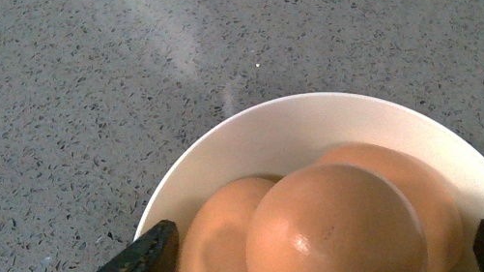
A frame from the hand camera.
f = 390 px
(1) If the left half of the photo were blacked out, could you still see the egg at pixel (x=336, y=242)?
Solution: yes
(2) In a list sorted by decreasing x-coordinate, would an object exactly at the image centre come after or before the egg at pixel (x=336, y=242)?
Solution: after
